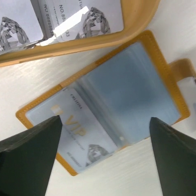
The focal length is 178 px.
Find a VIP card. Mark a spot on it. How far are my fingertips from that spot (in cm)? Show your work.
Where the fingertips would meet: at (105, 119), depth ≈ 14.9 cm
VIP card: at (84, 137), depth ≈ 19.4 cm
Ahead = object depth − fingertip depth = 19.4 − 14.9 = 4.5 cm
Right of the fingertips ≈ -2.4 cm
Down from the fingertips ≈ 2.4 cm
Distance = √(ahead² + right² + down²) = √(4.5² + (-2.4)² + 2.4²) = 5.6 cm
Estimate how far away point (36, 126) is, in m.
0.114
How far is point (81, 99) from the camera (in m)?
0.176
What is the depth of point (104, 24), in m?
0.152
